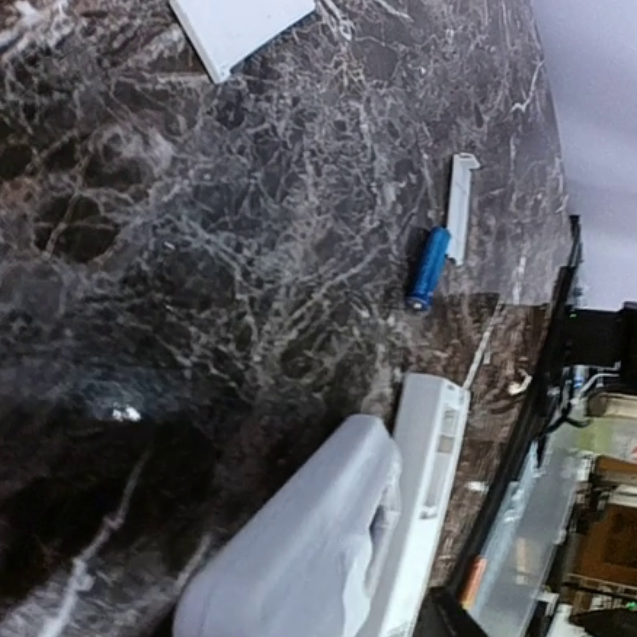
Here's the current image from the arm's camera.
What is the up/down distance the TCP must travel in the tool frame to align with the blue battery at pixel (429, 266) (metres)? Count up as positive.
0.034
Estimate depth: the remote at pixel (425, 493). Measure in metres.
0.199
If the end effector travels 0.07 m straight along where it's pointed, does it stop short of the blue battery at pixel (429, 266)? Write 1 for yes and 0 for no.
1
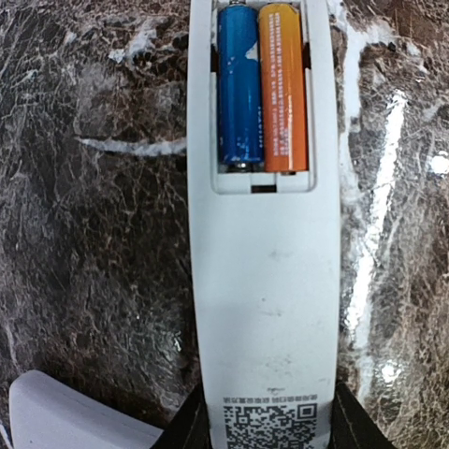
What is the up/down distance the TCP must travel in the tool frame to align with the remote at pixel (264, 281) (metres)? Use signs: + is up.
0.046
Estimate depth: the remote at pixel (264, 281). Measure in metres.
0.073
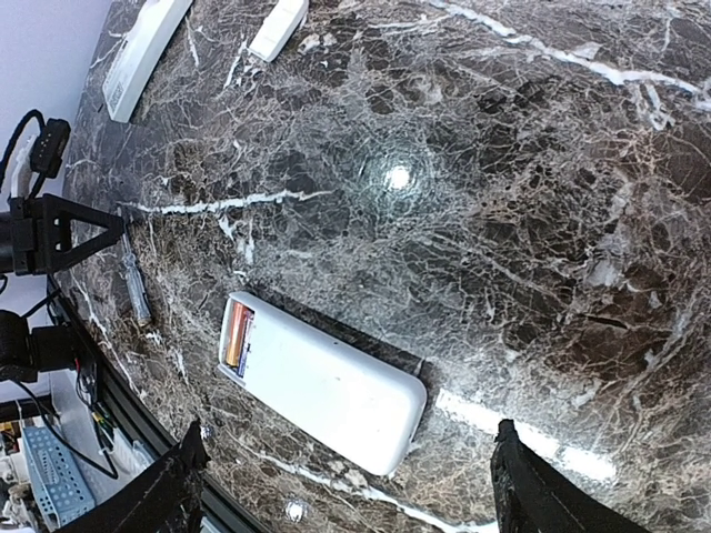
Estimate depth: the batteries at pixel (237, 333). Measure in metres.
0.220
